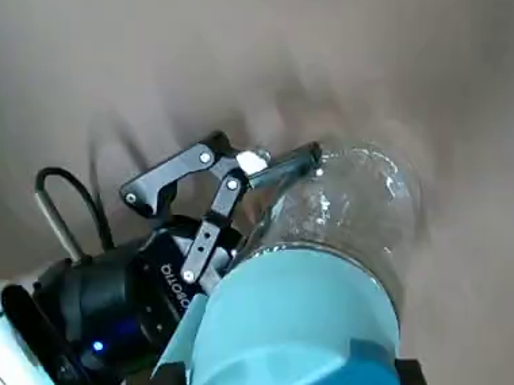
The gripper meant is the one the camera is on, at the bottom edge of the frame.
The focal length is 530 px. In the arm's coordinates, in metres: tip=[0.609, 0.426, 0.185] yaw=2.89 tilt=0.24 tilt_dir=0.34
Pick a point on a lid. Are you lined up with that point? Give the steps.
Lid: at (294, 322)
Going straight down, the gripper lands at: (292, 378)
Offset right in the image ≈ 0.003 m
Offset up in the image ≈ 0.024 m
Image right, in the arm's axes = (cos(yaw), sin(yaw)) = (cos(2.89), sin(2.89)) = (-0.969, 0.249)
Image up, in the arm's axes = (-sin(yaw), cos(yaw)) = (-0.249, -0.969)
Move = offset right × image right + offset up × image up = 0.003 × (-0.969, 0.249) + 0.024 × (-0.249, -0.969) = (-0.009, -0.023) m
Target = tip + move = (0.609, 0.426) + (-0.009, -0.023) = (0.600, 0.403) m
Distance to move = √((-0.009)² + (-0.023)²) = 0.025 m
Lined up (within 0.02 m)? 0.025 ≥ 0.02, so no
